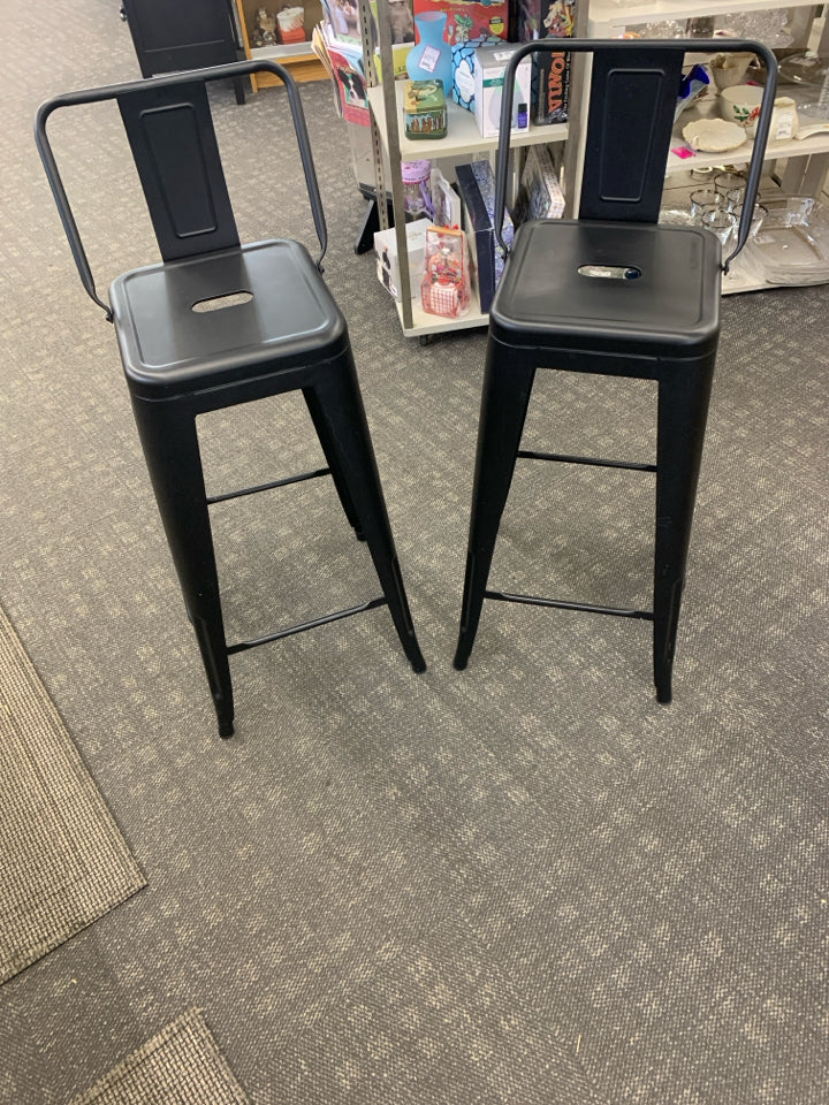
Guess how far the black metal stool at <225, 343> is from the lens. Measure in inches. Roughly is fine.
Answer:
In this image, the depth of the black metal stool at <225, 343> is roughly 70 in.
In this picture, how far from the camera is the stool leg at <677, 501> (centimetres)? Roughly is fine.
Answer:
From the lens, the stool leg at <677, 501> is about 188 cm away.
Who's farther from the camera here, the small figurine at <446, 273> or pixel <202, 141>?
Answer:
Of the two, the small figurine at <446, 273> and pixel <202, 141>, the farther is the small figurine at <446, 273>.
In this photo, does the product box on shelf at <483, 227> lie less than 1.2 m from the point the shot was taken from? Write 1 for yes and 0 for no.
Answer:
0
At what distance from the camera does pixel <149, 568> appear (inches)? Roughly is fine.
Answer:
In this image, the depth of pixel <149, 568> is roughly 96 in.
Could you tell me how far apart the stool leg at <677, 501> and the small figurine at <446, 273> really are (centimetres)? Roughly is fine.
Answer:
The distance of the stool leg at <677, 501> from the small figurine at <446, 273> is about 113 cm.
